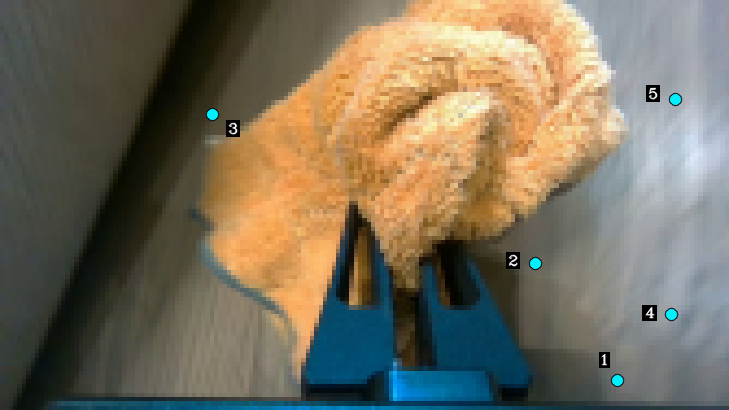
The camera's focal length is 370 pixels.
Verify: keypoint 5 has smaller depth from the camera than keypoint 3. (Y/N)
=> Y
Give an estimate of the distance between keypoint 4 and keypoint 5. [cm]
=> 6.6
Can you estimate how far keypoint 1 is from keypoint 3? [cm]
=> 20.7
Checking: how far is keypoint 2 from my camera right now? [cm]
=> 13.0
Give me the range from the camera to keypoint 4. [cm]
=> 11.2
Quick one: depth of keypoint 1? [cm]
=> 11.7
